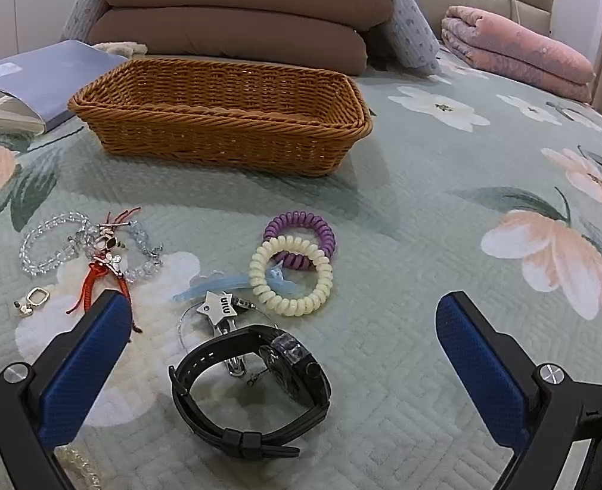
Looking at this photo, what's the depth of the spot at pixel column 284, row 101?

around 0.435 m

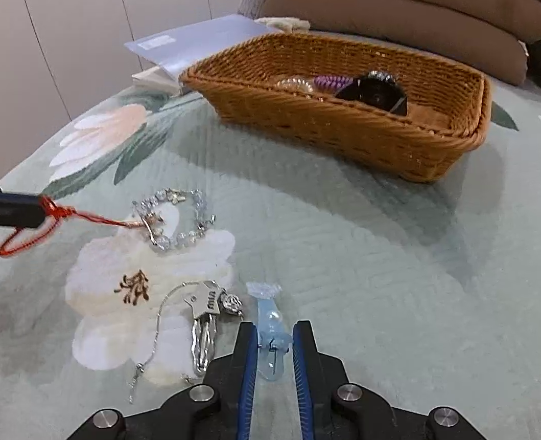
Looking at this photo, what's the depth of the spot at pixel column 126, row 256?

around 0.215 m

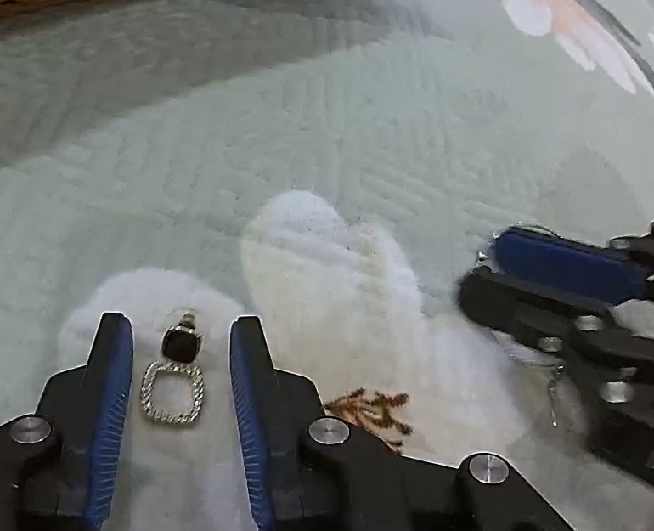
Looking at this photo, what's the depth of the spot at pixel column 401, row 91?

around 0.219 m

